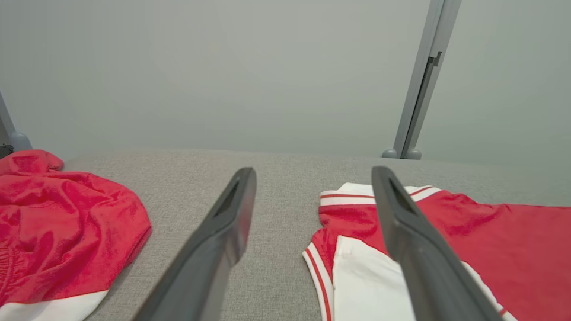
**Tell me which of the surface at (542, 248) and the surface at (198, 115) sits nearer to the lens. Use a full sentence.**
Of the surface at (198, 115) and the surface at (542, 248), the one nearer the lens is the surface at (542, 248).

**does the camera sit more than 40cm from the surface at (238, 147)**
yes

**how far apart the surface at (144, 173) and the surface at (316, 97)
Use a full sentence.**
The segment joining the surface at (144, 173) and the surface at (316, 97) has a length of 41.9cm.

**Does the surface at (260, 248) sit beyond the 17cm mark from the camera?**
yes

